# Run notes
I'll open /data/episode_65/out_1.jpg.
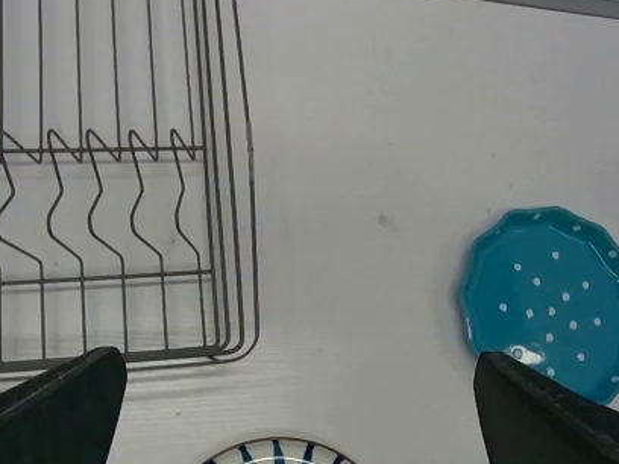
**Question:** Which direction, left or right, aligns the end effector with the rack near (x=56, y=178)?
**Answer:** left

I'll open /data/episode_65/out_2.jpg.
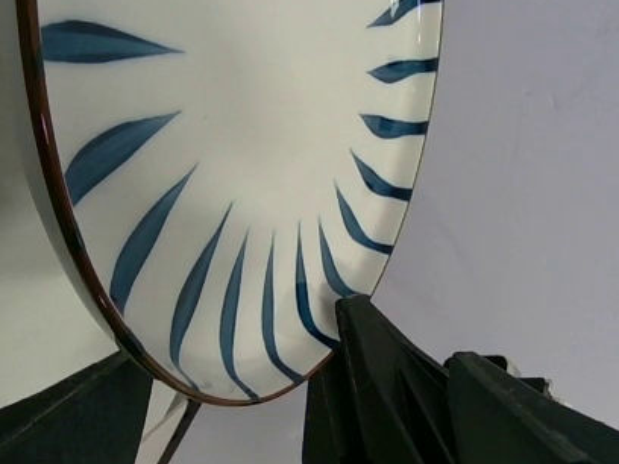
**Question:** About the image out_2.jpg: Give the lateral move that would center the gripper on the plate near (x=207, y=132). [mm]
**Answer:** left 23

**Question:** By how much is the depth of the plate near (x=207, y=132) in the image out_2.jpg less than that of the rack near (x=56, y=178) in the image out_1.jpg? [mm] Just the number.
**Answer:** 343

